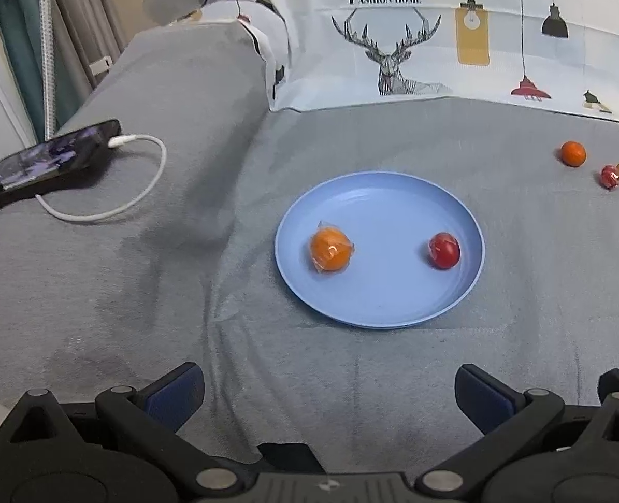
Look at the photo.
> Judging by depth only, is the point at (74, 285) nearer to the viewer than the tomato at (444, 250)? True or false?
true
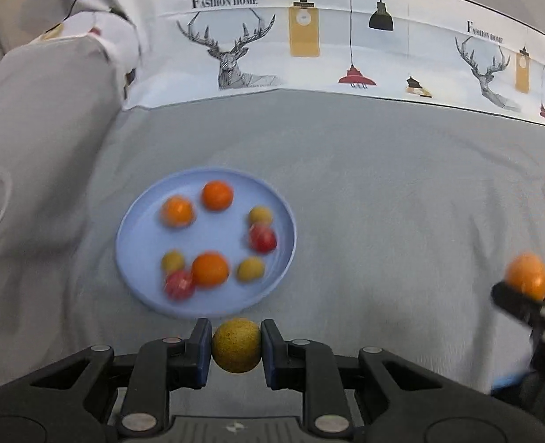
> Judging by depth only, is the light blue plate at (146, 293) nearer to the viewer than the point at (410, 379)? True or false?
false
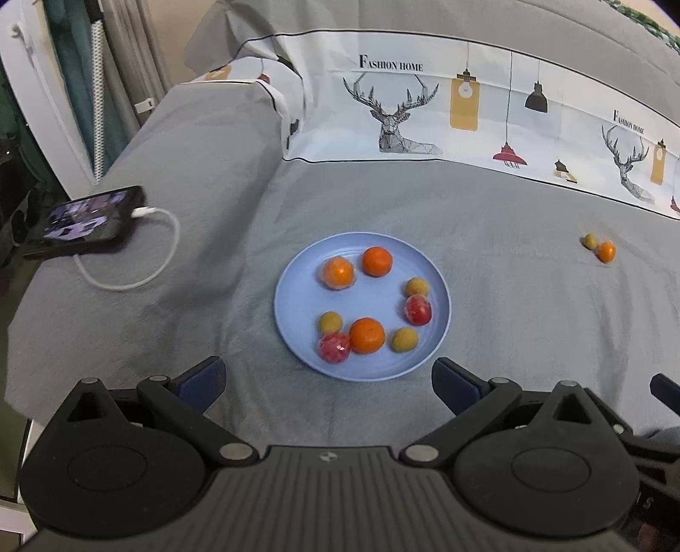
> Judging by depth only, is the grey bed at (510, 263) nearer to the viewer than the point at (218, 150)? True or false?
false
